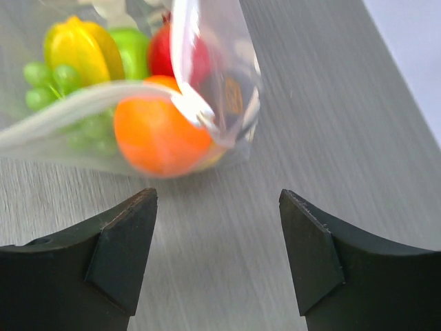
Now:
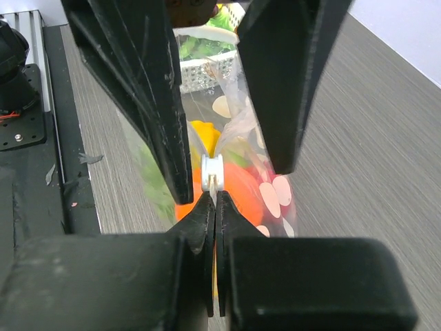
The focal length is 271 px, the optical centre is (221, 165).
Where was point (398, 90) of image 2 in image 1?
[350, 45]
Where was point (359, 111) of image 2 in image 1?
[301, 57]
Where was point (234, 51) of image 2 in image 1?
out of view
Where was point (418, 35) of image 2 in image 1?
out of view
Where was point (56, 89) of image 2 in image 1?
out of view
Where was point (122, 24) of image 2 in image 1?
moved
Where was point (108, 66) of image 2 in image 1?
moved
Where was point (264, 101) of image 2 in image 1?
moved
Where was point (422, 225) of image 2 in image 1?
[324, 192]
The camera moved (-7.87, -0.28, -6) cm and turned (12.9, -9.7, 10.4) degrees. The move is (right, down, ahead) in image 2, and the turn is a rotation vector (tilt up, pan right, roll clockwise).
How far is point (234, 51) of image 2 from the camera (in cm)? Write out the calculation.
In image 1: out of view, so can't triangulate
Depth ≈ 44.6 cm
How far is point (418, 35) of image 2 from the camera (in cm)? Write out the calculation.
In image 1: out of view, so can't triangulate
Depth ≈ 57.8 cm
